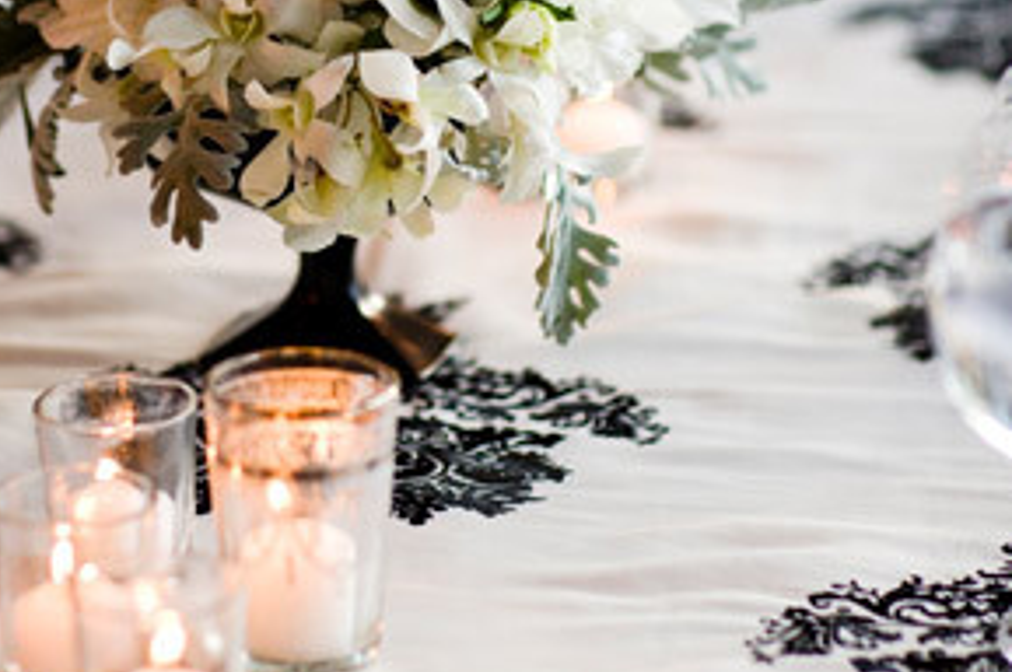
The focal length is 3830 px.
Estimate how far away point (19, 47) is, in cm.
107.2
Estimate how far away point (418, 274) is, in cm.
120.6
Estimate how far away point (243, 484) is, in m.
0.93
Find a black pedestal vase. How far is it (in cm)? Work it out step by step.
Location: (337, 320)
Edges: (232, 323), (449, 334)
Size in pixels = √((449 - 232)² + (334 - 323)²) = 217 px
Actual size ≈ 6.4 cm
Distance = focal length · actual size / size in pixels = 3830 · 6.4 / 217 = 113.0 cm
